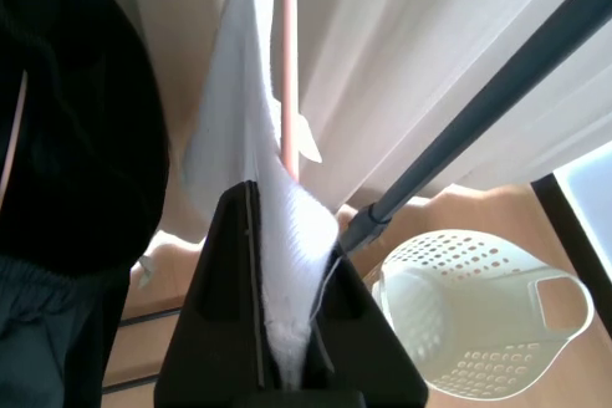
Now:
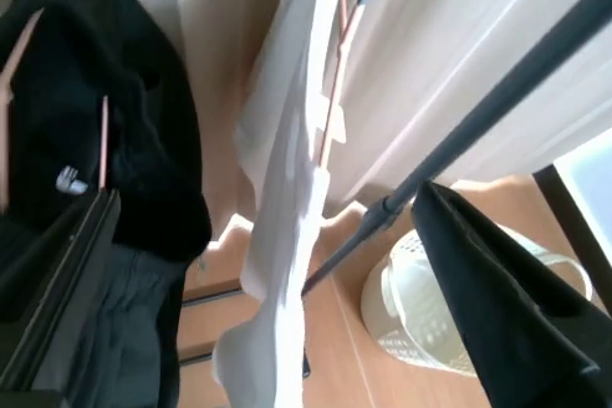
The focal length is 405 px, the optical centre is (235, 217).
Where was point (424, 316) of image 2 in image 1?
[415, 328]
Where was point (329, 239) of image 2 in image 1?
hidden
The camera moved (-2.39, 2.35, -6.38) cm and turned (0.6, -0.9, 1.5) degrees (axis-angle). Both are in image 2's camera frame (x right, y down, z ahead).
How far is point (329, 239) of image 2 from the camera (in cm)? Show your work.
Match in image 1: hidden, so can't triangulate
Depth by eye ~ 135.1 cm
